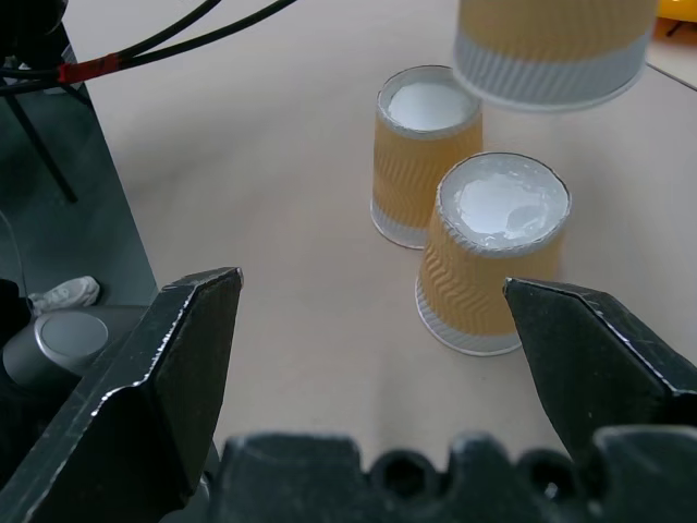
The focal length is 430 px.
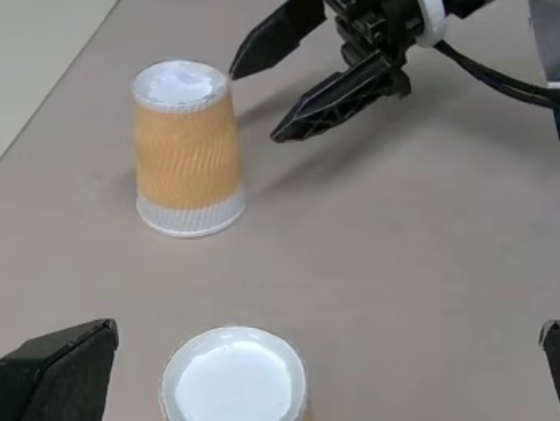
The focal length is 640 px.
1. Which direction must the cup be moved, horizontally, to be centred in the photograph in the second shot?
right
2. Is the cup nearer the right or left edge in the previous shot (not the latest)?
right
